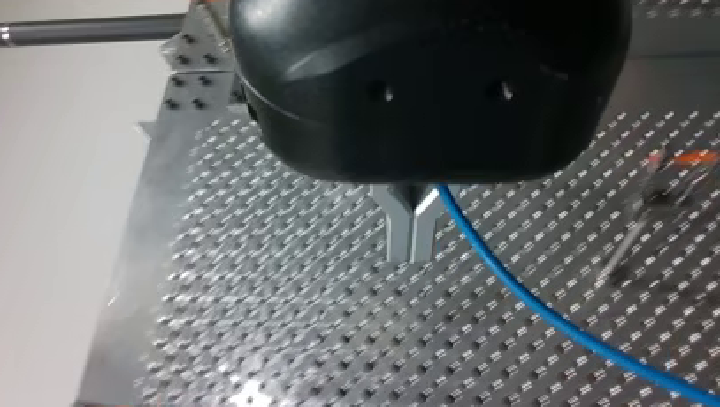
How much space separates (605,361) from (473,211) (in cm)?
15.1

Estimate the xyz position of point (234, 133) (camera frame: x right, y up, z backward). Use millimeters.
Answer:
(-123, 69, -532)

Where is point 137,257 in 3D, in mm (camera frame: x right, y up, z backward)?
(-197, -48, -479)

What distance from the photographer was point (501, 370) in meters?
0.388

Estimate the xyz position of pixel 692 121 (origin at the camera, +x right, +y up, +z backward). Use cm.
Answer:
(28.8, 7.1, -46.6)

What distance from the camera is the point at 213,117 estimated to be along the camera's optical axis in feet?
1.791

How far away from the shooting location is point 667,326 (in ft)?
1.266

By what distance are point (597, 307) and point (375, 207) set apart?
192 mm

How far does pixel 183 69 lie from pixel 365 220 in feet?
0.906

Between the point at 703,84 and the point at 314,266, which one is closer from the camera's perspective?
the point at 314,266

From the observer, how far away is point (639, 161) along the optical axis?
45.4 centimetres

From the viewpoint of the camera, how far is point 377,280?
1.427 ft

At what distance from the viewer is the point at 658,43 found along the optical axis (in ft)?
1.681

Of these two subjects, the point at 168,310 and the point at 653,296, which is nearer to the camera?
the point at 653,296

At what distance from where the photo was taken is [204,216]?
0.490m

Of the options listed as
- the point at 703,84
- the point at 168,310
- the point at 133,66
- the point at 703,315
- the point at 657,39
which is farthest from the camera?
the point at 133,66

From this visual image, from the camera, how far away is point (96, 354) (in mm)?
440

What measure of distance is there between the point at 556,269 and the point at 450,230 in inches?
3.48

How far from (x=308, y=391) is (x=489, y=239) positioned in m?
0.186

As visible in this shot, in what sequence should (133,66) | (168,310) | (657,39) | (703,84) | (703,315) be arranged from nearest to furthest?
(703,315)
(168,310)
(703,84)
(657,39)
(133,66)

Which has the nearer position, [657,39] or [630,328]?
[630,328]

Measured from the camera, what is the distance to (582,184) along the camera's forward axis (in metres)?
0.451

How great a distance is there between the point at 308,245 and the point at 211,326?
10.3 cm
